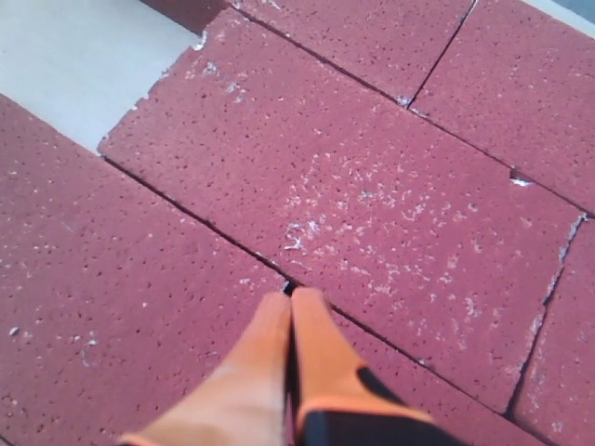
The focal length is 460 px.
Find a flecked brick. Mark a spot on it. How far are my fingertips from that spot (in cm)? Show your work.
Where the fingertips would meet: at (294, 324), depth ~ 12.0 cm
Flecked brick: at (391, 217), depth ~ 24.0 cm
Forward = object depth - fingertip depth = 24.0 - 12.0 = 12.0 cm
Right of the fingertips ~ 5.1 cm
Down from the fingertips ~ -2.4 cm
Total distance = sqrt(forward**2 + right**2 + down**2) = sqrt(12.0**2 + 5.1**2 + (-2.4)**2) = 13.3 cm
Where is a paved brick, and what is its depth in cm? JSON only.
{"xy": [511, 87], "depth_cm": 27.4}
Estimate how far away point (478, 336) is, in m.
0.22
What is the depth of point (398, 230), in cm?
23.8
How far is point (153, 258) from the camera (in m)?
0.22
